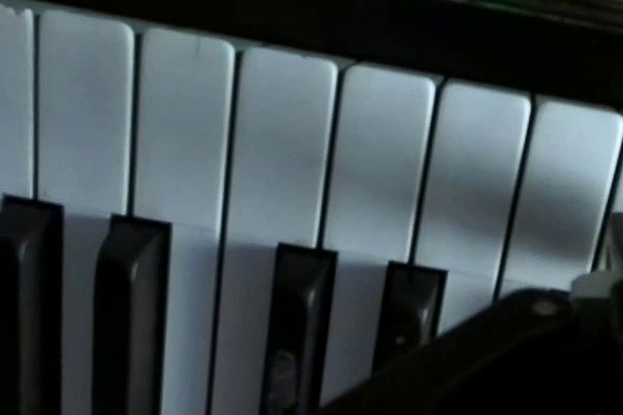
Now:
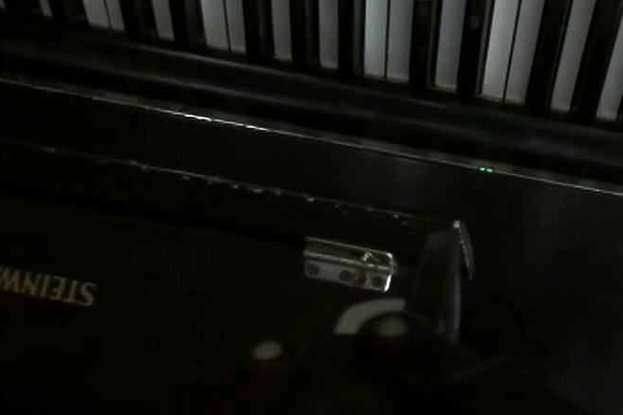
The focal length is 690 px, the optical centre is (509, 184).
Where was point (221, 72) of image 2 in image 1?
out of view
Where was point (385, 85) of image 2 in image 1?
out of view
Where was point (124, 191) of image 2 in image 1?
out of view
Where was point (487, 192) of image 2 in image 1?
out of view
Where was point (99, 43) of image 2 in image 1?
out of view
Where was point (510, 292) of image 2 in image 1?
out of view
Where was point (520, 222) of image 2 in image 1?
out of view
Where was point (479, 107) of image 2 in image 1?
out of view
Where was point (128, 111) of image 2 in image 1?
out of view
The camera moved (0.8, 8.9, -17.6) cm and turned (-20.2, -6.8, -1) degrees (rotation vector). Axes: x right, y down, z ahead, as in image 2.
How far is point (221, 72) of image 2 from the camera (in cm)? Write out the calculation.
In image 1: out of view, so can't triangulate
Depth by eye ~ 39.7 cm
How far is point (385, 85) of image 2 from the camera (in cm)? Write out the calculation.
In image 1: out of view, so can't triangulate
Depth by eye ~ 40.4 cm
